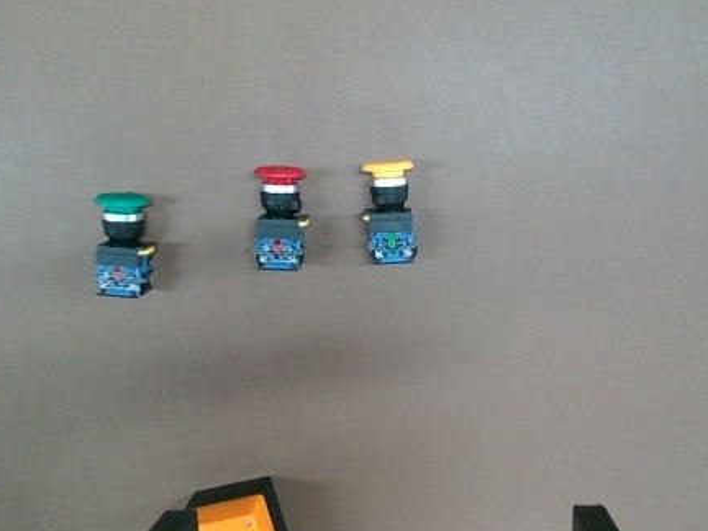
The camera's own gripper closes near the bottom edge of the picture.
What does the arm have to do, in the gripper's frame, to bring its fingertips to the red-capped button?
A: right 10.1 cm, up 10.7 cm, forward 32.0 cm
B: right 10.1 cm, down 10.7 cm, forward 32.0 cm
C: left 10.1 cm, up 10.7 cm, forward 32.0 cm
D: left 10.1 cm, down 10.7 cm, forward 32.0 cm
C
